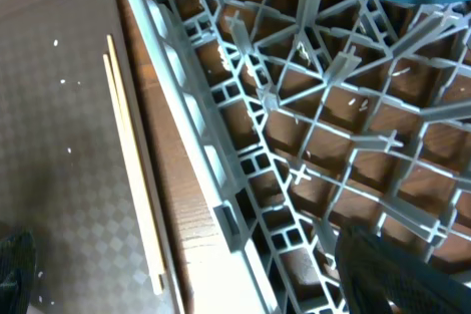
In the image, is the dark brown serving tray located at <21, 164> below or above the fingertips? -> The dark brown serving tray located at <21, 164> appears above the fingertips in the image.
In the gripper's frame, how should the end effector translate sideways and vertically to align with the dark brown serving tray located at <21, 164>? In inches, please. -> You'd move 7.4 in left and 4.4 in down.
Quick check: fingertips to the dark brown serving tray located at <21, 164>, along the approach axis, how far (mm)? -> 239 mm more.
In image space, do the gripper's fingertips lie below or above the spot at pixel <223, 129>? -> In the picture, the gripper's fingertips are below the spot at pixel <223, 129>.
